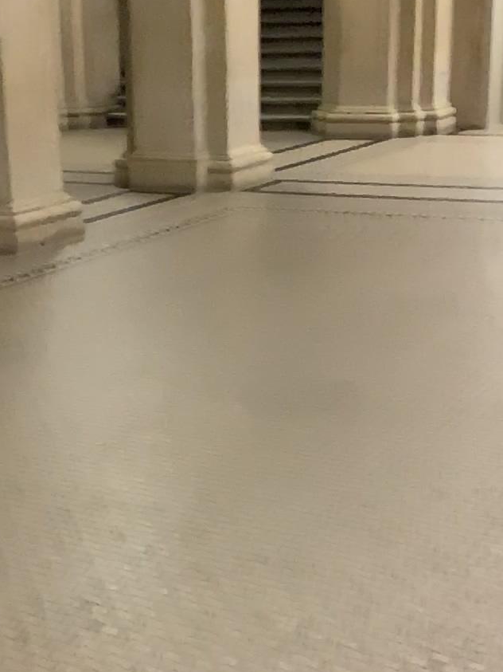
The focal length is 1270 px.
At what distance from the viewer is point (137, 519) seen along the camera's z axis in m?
3.52

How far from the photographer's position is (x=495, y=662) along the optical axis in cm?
272

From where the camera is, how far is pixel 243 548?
3.31 m

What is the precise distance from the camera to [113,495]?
3.69m

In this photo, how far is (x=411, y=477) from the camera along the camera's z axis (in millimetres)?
3786

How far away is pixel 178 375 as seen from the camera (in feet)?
15.9
